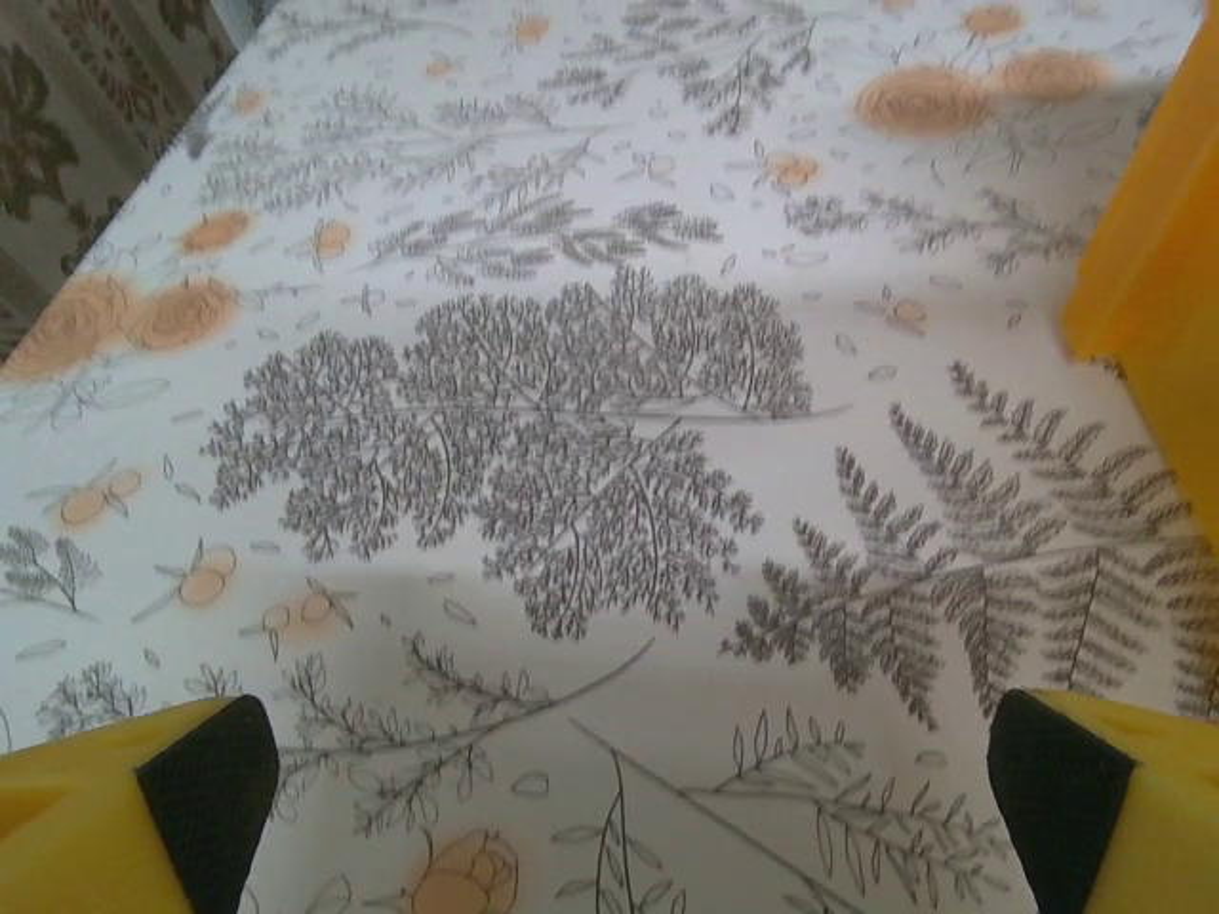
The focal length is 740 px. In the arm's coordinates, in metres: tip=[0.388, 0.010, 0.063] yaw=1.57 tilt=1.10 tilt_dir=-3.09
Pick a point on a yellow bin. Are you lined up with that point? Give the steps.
Yellow bin: pixel (1145, 305)
Where the gripper would land, going straight down: (661, 809)
Offset right in the picture ≈ 0.108 m
Offset up in the picture ≈ 0.088 m
Picture right, in the arm's axes = (cos(yaw), sin(yaw)) = (cos(1.57), sin(1.57)) = (0.001, 1.000)
Picture up, in the arm's axes = (-sin(yaw), cos(yaw)) = (-1.000, 0.001)
Move = offset right × picture right + offset up × picture up = 0.108 × (0.001, 1.000) + 0.088 × (-1.000, 0.001) = (-0.088, 0.108) m
New position = tip + move = (0.388, 0.010) + (-0.088, 0.108) = (0.300, 0.118) m
Length of the move = √((-0.088)² + 0.108²) = 0.139 m
Lined up (within 0.02 m)? 0.139 ≥ 0.02, so no
